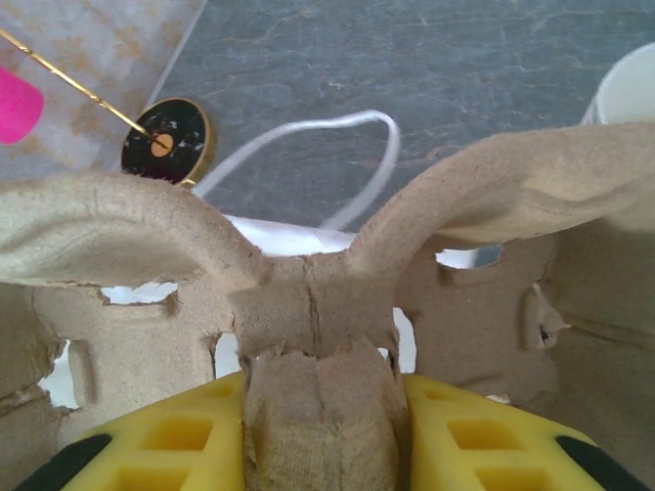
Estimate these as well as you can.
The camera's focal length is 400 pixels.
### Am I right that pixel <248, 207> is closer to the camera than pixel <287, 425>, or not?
no

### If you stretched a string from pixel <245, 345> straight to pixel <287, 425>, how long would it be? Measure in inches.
0.6

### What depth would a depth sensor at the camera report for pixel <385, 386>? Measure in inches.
2.7

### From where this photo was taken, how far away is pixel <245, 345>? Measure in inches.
2.8

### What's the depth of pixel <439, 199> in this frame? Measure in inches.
2.7

